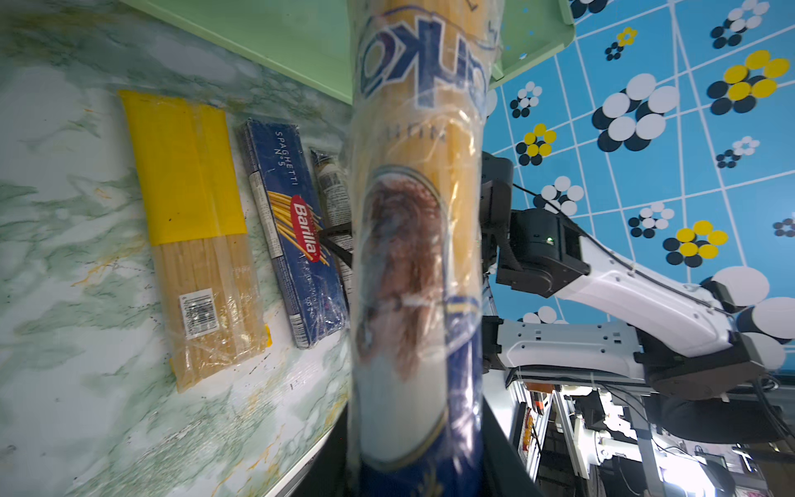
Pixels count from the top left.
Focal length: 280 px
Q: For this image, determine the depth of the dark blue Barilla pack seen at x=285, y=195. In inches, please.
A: 13.8 in.
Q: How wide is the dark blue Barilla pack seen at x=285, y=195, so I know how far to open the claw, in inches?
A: Around 3.0 in across.
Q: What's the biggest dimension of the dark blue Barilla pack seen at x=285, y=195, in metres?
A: About 0.266 m, I think.
